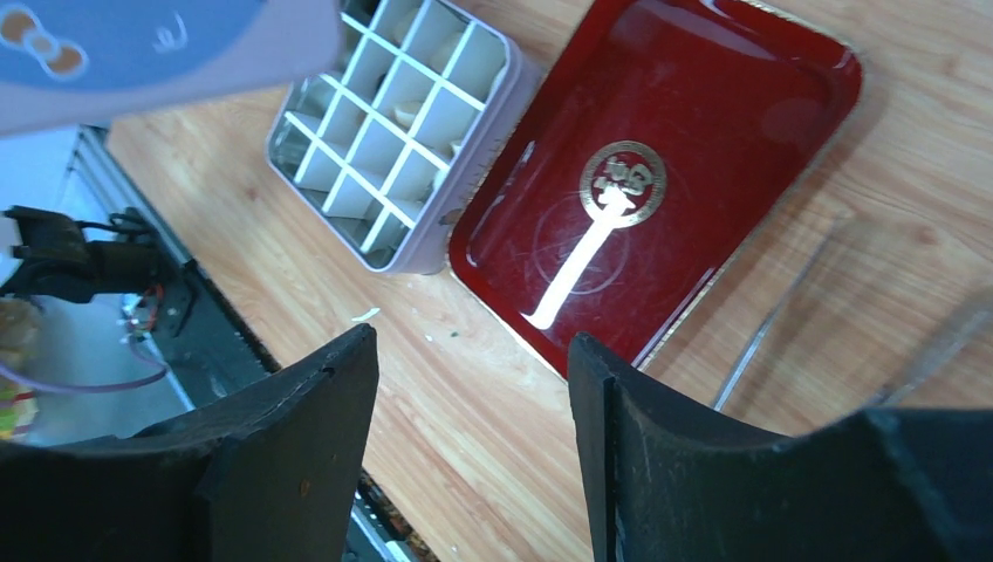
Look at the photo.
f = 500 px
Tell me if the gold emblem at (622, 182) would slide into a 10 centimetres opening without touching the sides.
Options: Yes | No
Yes
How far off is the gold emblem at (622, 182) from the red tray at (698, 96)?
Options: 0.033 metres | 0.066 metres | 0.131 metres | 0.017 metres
0.066 metres
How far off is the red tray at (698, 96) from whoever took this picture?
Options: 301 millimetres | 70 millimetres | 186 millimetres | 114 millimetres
301 millimetres
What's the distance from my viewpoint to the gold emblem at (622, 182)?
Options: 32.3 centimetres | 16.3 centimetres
32.3 centimetres
